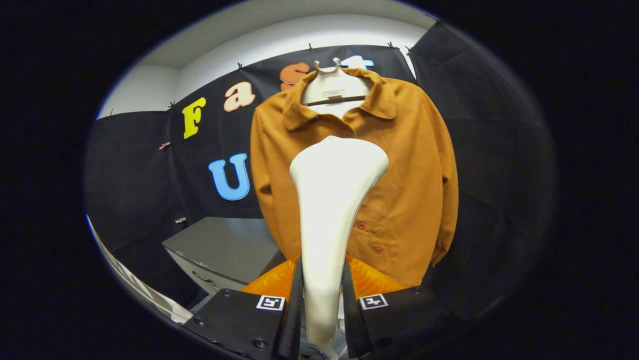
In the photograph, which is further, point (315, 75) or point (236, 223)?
point (236, 223)

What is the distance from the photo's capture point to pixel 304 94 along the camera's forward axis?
0.31 m

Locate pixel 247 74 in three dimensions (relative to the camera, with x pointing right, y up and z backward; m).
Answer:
(-0.492, 0.842, -0.730)

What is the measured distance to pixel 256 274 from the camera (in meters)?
0.27

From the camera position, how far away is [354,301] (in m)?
0.07

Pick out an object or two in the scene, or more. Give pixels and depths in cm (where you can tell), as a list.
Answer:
- brown collared shirt (409, 190): 28.2 cm
- black cloth wall (499, 165)
- white garment steamer (329, 209): 12.5 cm
- grey cabinet (224, 247): 37.5 cm
- white hanger (333, 85)

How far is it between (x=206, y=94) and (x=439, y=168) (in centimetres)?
140.9

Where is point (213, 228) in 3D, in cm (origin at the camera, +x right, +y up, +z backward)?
(-42.5, -18.8, -51.5)

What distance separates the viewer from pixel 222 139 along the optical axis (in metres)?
0.86

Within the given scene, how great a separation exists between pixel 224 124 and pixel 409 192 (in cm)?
106.9

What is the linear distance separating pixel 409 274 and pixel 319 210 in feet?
1.11

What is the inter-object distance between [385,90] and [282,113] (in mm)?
221

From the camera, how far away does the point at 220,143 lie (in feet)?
2.85

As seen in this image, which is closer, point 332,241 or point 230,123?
point 332,241

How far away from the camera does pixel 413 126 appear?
0.26 metres

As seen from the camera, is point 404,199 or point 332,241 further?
point 404,199

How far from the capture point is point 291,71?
721 mm

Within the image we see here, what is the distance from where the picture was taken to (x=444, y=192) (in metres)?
0.29
